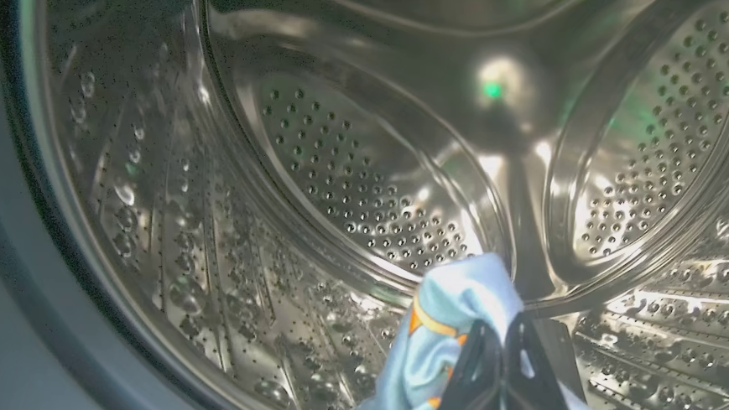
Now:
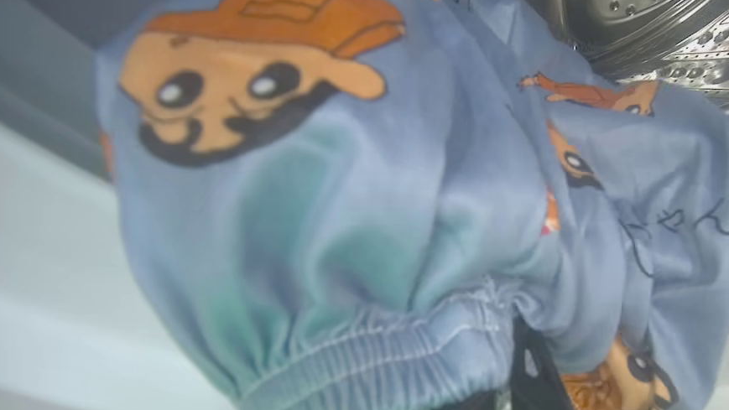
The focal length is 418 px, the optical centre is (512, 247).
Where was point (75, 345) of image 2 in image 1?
out of view
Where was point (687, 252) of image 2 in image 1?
out of view
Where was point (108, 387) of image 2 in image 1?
out of view
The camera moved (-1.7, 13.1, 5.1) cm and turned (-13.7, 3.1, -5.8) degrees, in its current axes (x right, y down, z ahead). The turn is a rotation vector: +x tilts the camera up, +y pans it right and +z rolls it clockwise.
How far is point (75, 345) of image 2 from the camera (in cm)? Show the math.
In image 1: out of view, so can't triangulate
Estimated depth ≈ 11.1 cm
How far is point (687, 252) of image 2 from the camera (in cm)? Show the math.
In image 1: out of view, so can't triangulate
Estimated depth ≈ 11.0 cm
